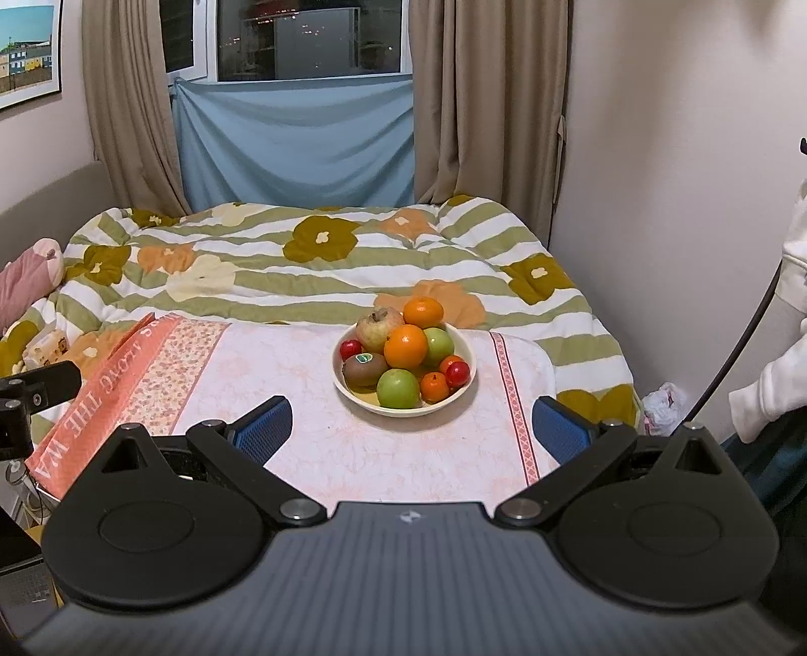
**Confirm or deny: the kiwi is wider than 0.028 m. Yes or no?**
Yes.

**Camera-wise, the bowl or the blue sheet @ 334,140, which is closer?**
The bowl.

